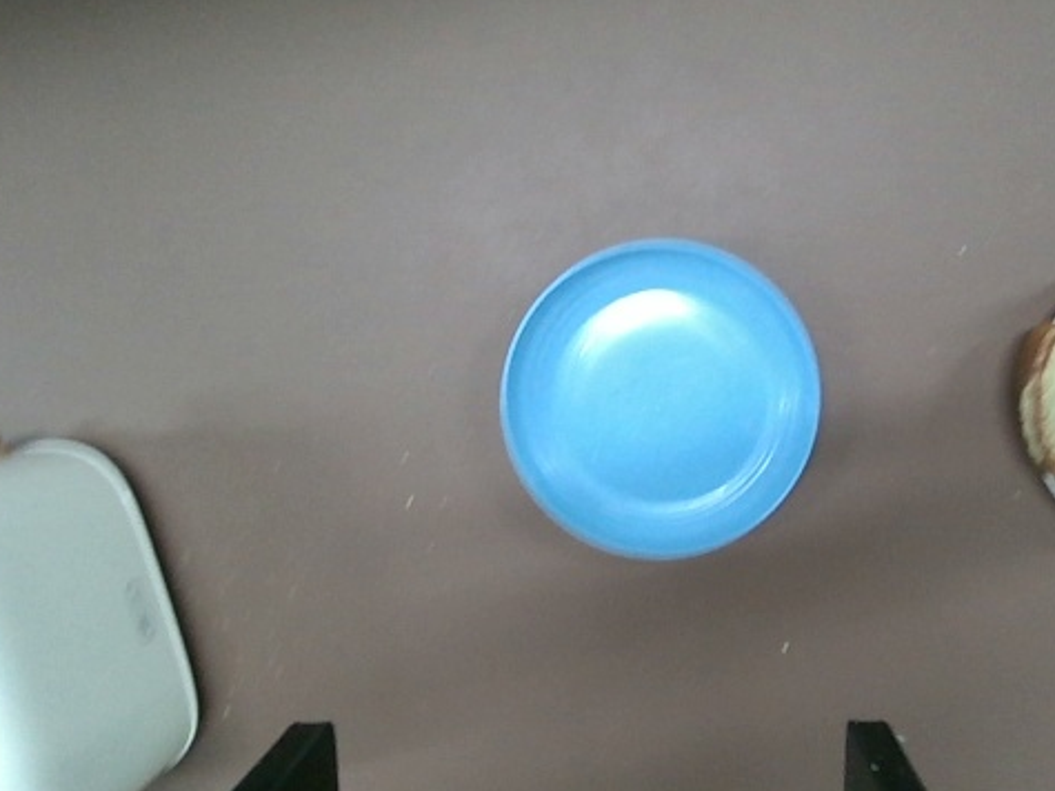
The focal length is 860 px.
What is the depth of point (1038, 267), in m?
0.551
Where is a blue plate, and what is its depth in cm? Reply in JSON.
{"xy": [658, 398], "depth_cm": 55.7}
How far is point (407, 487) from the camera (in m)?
0.573
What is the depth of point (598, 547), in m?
0.576
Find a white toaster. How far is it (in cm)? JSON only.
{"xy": [61, 676], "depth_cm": 46.5}
